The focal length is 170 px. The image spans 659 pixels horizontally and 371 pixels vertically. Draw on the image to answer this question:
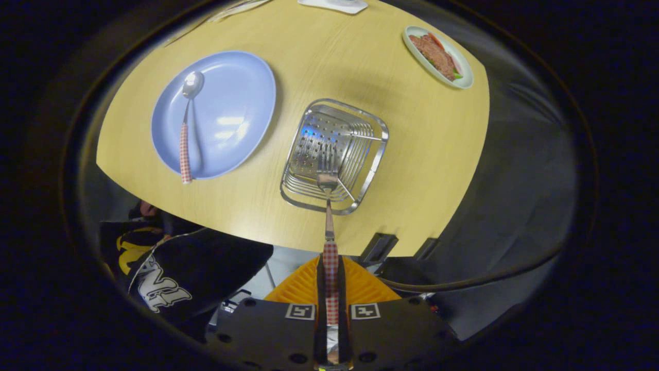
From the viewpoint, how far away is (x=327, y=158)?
23.0cm

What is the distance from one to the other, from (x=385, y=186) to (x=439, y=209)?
17.0cm

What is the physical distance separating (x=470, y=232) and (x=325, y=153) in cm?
69.7

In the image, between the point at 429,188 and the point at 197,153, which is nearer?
the point at 197,153

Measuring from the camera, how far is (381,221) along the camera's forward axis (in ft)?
0.968

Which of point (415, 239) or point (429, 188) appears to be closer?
point (429, 188)

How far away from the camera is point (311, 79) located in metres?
0.183

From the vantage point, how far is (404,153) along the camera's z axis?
0.256 metres

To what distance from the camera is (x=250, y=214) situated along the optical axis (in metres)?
0.237

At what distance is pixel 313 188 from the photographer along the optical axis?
0.239m

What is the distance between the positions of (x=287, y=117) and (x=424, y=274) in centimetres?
84.9

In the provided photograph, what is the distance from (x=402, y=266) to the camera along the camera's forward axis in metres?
0.755

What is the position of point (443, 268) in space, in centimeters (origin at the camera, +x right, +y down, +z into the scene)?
(48.4, 38.1, 55.1)

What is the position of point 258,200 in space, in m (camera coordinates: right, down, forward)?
(-0.110, 0.013, 0.232)

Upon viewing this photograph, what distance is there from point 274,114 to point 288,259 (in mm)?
1008

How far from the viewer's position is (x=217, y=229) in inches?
9.14

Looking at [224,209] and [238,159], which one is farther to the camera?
[224,209]

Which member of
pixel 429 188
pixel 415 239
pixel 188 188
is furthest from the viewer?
pixel 415 239

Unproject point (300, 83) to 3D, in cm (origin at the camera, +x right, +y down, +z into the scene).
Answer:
(-4.5, -17.2, 18.3)

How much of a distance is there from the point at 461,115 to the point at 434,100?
88 millimetres

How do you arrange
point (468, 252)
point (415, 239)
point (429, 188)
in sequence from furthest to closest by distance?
1. point (468, 252)
2. point (415, 239)
3. point (429, 188)

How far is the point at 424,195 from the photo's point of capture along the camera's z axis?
0.978 ft

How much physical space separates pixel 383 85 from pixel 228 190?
298 mm
